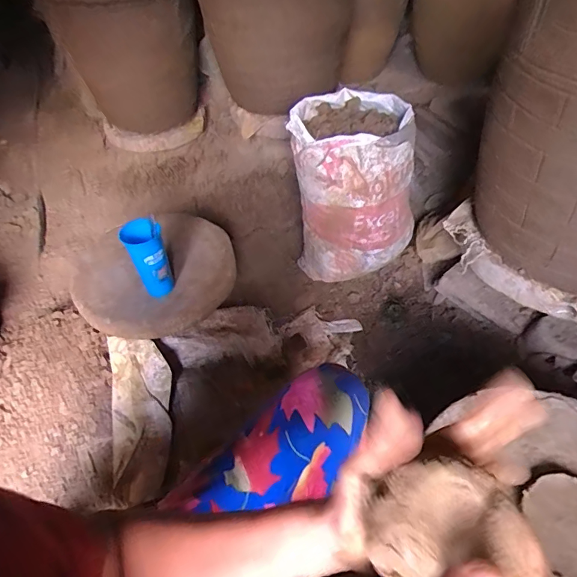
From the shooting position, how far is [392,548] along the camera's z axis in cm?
20.2

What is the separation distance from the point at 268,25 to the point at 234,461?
110.1cm

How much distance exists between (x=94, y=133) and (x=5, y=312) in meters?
0.847

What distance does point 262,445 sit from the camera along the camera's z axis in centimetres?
46.6

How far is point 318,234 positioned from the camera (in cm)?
107.8

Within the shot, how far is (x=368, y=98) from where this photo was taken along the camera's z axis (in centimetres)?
105.0

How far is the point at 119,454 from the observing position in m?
0.833

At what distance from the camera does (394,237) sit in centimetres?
106.3

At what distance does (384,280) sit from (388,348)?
0.208m

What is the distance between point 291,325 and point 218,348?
0.644 ft

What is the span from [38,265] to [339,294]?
886 millimetres

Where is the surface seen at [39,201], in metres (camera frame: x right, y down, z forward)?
(-0.849, -0.296, 1.457)

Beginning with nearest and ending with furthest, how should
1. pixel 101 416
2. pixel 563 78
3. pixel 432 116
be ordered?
pixel 563 78, pixel 101 416, pixel 432 116

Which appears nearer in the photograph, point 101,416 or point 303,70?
point 101,416

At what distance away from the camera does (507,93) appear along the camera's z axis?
25.03 inches

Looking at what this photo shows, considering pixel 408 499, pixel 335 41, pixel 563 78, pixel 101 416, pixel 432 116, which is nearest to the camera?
pixel 408 499

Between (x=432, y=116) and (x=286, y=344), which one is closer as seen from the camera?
(x=286, y=344)

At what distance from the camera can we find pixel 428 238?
44.72 inches

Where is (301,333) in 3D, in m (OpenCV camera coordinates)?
(0.032, 0.112, 1.054)

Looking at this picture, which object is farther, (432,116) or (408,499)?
(432,116)

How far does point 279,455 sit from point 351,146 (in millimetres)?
678

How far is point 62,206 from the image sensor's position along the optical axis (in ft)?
4.786

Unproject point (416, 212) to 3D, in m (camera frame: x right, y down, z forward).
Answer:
(0.367, -0.218, 1.229)
